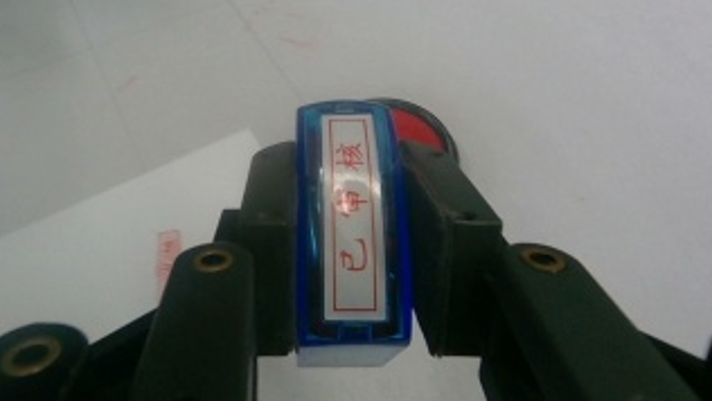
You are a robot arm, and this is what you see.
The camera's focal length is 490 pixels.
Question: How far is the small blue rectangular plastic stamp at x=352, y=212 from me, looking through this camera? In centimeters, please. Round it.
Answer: Approximately 9 cm.

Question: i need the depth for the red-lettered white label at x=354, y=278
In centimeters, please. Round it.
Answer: Approximately 9 cm.

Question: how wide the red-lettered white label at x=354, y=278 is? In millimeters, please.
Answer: Approximately 11 mm.

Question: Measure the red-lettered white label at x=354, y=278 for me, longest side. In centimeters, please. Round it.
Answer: Approximately 4 cm.

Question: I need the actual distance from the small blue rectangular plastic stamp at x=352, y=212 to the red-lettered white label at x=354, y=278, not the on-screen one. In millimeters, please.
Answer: Approximately 12 mm.

